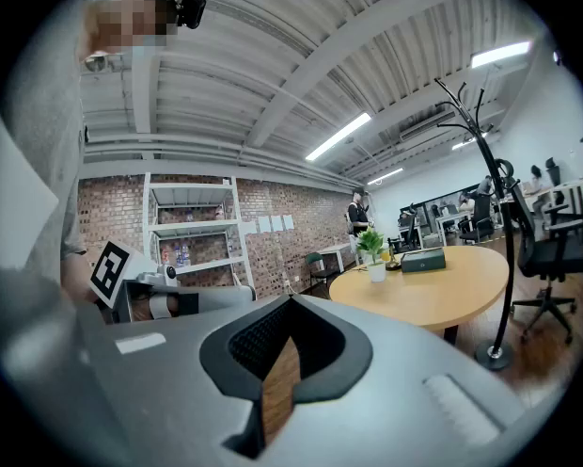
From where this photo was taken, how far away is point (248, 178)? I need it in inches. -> Somewhere near 101.8 in.
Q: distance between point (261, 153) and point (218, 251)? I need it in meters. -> approx 1.762 m
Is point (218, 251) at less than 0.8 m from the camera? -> no
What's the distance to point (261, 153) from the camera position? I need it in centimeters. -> Point (261, 153) sits about 220.8 cm away.
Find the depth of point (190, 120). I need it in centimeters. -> Roughly 145.3 cm from the viewpoint.
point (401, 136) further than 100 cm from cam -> yes
